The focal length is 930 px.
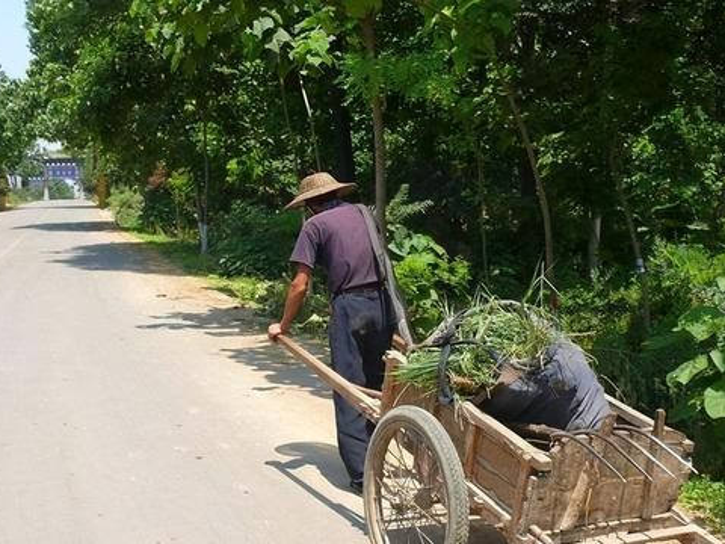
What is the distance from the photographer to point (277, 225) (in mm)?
18154

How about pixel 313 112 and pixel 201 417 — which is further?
pixel 313 112

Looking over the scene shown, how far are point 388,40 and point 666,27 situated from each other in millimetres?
3287

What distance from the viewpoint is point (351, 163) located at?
16.7 metres

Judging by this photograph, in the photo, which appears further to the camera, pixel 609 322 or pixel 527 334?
pixel 609 322

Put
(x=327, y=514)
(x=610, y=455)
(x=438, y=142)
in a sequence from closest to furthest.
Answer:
(x=610, y=455) < (x=327, y=514) < (x=438, y=142)

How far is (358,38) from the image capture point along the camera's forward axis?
951cm

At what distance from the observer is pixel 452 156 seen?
1516 cm

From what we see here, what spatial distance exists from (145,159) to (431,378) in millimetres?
22526

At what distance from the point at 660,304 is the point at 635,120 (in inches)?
98.0

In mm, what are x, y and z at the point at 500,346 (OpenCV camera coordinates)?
(629, 341, 4234)

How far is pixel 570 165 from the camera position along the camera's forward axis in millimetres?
10943

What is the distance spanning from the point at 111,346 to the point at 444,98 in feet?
15.1

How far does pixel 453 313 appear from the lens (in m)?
4.80

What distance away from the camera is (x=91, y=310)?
13596mm

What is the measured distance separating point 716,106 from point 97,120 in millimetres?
14642

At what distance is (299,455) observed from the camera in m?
6.27

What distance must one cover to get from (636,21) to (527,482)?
8084mm

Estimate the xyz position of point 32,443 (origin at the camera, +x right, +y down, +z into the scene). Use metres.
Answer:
(-2.27, 1.18, 6.35)

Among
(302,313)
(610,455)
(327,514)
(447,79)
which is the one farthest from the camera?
(302,313)

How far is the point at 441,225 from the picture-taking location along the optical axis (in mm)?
15407

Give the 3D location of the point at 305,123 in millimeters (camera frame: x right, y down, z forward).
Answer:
(-1106, -2904, 18098)

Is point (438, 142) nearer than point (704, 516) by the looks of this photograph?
No
